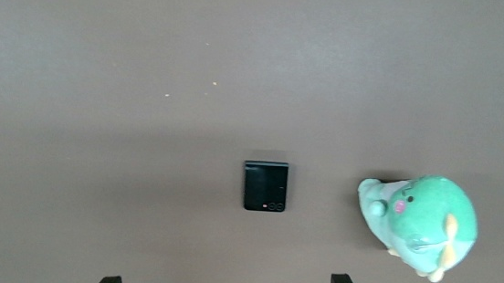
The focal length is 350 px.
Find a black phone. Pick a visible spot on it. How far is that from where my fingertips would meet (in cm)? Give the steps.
Where the fingertips would meet: pixel (227, 281), depth ≈ 16.4 cm
Black phone: pixel (265, 178), depth ≈ 58.3 cm
Ahead = object depth − fingertip depth = 58.3 − 16.4 = 41.9 cm
Right of the fingertips ≈ 3.5 cm
Down from the fingertips ≈ -1.8 cm
Distance = √(ahead² + right² + down²) = √(41.9² + 3.5² + (-1.8)²) = 42.1 cm
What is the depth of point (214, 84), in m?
0.57
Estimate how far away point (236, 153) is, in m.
0.59
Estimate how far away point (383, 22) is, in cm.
54.6
